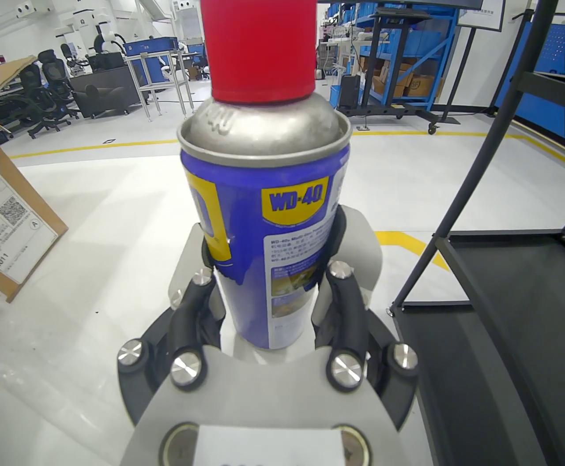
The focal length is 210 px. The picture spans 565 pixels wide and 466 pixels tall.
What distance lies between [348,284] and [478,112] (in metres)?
3.811

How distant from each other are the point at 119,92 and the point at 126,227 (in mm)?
4456

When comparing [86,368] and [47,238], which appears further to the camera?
[47,238]

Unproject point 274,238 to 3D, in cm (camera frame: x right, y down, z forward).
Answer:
(0.0, 0.5, 7.9)

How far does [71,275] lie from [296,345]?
25.5 cm

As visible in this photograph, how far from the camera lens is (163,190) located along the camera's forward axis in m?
0.334

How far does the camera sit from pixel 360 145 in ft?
6.240

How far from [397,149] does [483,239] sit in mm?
1610

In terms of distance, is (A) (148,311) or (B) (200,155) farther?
(A) (148,311)

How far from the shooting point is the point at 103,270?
22.8cm

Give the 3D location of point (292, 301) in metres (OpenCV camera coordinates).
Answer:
(0.010, 0.039, 0.108)

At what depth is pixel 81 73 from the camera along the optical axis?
3.343 meters

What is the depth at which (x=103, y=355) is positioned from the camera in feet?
0.541

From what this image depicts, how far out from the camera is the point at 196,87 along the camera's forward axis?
14.170ft

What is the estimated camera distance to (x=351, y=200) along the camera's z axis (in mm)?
1329

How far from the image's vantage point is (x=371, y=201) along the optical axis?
51.49 inches

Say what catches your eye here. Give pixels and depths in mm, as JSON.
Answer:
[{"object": "red cap", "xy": [260, 48], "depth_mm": 57}, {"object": "spray can", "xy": [264, 186], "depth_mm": 65}]

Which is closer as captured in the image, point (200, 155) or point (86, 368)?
point (200, 155)
